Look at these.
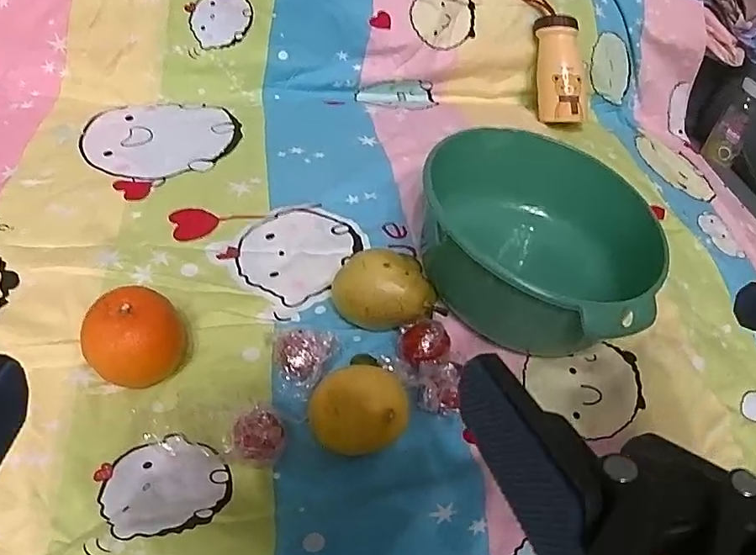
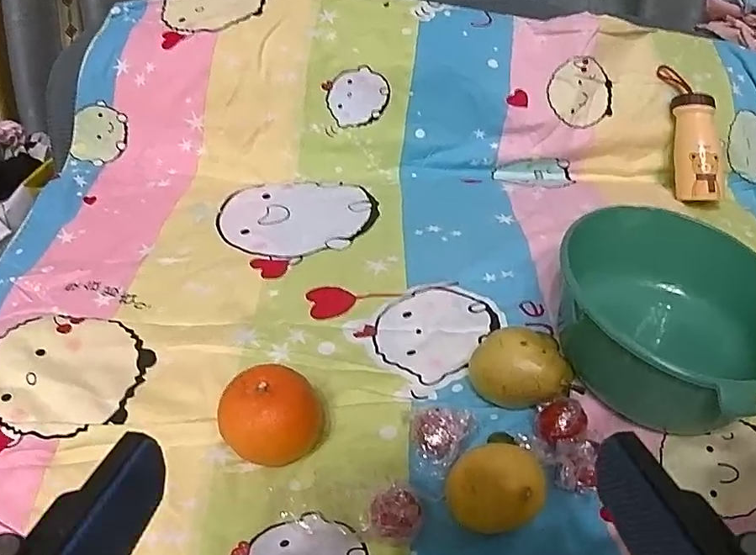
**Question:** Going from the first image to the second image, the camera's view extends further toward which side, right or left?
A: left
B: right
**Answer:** A

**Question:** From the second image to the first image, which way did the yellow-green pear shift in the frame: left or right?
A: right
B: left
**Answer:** B

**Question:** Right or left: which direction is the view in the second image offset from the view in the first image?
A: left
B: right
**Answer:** A

